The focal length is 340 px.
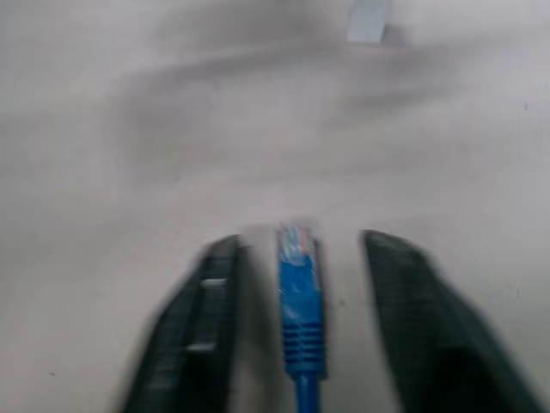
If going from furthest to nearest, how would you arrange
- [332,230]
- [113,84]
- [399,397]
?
[113,84]
[332,230]
[399,397]

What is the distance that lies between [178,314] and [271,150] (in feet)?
0.241

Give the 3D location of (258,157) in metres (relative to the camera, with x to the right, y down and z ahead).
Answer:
(-0.004, -0.018, 0.123)

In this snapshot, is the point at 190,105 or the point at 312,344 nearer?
the point at 312,344

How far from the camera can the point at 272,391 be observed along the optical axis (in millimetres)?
88

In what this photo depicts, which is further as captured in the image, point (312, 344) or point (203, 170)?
point (203, 170)

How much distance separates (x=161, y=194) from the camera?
0.116 m

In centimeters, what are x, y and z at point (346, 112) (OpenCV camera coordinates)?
(3.0, -3.7, 13.1)

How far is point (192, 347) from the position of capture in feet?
0.206

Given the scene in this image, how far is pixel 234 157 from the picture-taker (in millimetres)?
124

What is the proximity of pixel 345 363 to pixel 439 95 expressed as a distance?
10.7 cm

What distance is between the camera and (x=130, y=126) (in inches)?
5.18

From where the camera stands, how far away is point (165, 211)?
0.113 metres

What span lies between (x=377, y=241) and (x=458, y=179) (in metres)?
0.050

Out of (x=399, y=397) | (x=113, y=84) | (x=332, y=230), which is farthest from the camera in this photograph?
(x=113, y=84)

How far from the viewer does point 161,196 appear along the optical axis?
116 mm

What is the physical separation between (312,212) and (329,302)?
29 mm

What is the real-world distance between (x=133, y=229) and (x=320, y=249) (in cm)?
6.0

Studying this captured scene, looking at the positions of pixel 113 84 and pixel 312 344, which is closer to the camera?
pixel 312 344

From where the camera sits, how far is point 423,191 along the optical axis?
0.113 m

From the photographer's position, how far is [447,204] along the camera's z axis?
0.363 ft

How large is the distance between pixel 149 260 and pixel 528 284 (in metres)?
0.113

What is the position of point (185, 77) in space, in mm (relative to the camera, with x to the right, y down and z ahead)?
(-36, -55, 143)
